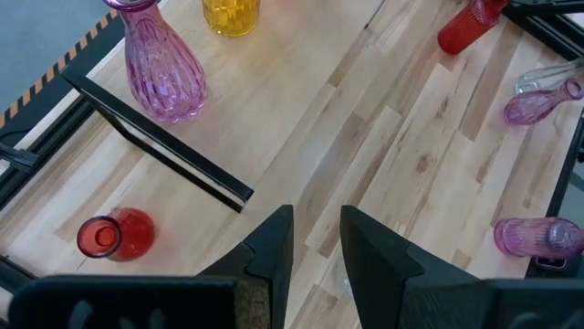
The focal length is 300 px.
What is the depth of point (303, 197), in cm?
45.9
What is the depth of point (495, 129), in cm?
55.8
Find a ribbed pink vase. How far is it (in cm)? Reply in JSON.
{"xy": [165, 69], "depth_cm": 23.8}
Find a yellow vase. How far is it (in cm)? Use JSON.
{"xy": [232, 15], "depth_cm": 30.2}
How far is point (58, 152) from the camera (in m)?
0.405
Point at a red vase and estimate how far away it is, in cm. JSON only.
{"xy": [114, 236], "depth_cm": 31.5}
